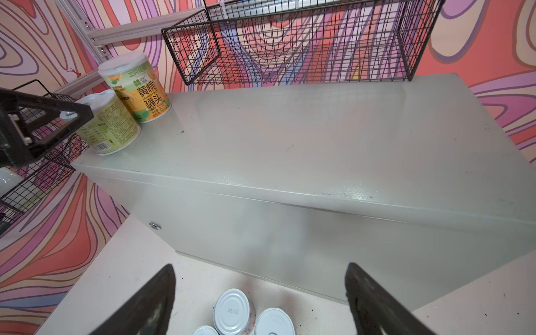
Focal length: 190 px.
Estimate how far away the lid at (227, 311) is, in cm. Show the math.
Real span ~ 7.3 cm
Opposite edges: (214, 311), (249, 311)
Span in pixels = 249 - 214 = 35 px
Distance = focal length * real span / span in pixels = 190 * 7.3 / 35 = 39.6 cm
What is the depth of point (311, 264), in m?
0.293
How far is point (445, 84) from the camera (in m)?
0.231
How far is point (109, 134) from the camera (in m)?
0.272
